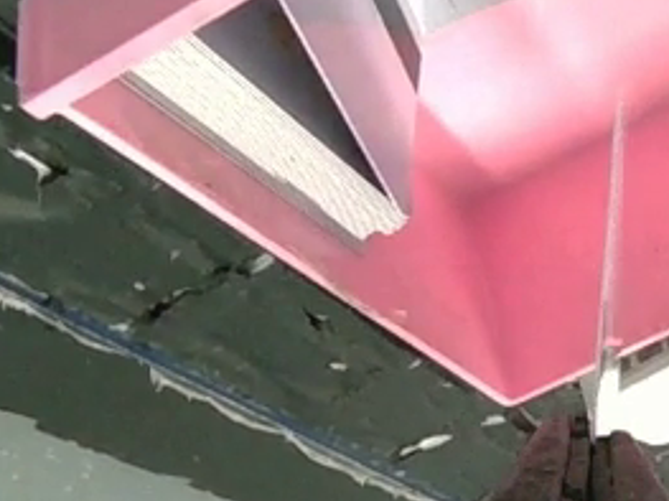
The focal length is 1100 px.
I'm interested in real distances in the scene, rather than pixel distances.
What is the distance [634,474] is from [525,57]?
0.19m

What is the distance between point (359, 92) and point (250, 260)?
0.460ft

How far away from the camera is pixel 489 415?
48.0 cm

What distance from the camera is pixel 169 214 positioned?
0.34m

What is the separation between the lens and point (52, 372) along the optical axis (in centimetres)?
39.6

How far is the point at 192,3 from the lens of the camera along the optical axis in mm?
173

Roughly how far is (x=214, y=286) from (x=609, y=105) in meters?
0.14

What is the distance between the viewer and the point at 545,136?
31.5cm

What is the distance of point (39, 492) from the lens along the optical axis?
18.47 inches

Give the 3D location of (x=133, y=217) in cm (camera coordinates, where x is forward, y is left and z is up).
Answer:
(34.2, 5.5, 0.9)

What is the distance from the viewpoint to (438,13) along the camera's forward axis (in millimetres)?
271

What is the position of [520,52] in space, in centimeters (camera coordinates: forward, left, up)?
(28.9, -4.9, 5.2)

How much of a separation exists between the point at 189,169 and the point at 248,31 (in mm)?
28

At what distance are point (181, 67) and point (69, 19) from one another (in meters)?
0.02

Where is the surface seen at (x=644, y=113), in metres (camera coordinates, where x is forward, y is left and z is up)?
(0.312, -0.090, 0.040)

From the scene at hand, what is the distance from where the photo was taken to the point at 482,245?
32.4 cm

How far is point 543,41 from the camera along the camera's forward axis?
0.941ft
